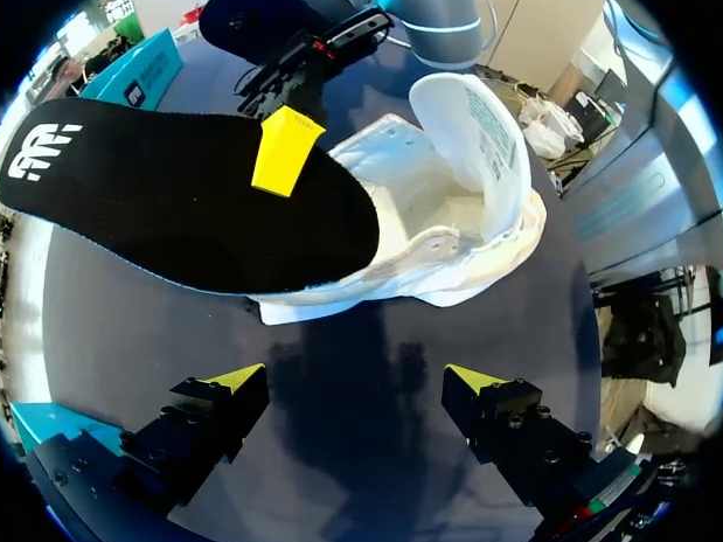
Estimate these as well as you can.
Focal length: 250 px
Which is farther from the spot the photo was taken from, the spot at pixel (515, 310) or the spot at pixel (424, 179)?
spot at pixel (515, 310)
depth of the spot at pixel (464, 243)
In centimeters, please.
11.4
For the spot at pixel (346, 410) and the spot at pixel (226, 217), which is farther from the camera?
spot at pixel (346, 410)
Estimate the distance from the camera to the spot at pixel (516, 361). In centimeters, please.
20.3
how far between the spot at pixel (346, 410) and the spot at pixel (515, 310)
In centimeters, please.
19.1
